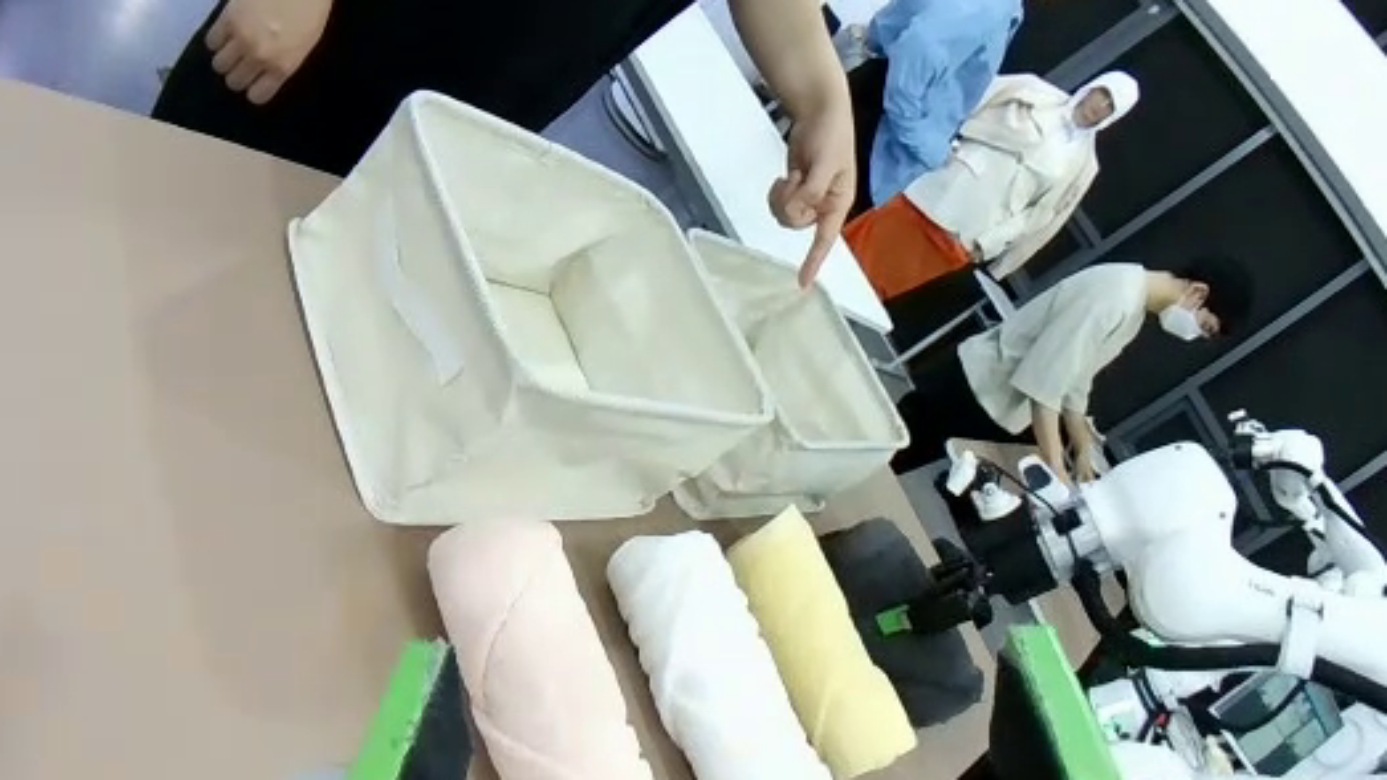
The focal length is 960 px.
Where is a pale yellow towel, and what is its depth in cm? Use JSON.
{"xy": [844, 701], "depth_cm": 69.6}
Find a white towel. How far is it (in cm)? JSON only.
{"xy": [722, 696], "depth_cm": 57.4}
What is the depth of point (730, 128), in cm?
166.1
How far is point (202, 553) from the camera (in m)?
0.402
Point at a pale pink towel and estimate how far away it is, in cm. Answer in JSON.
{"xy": [555, 733], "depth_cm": 44.7}
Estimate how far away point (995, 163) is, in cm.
282.3
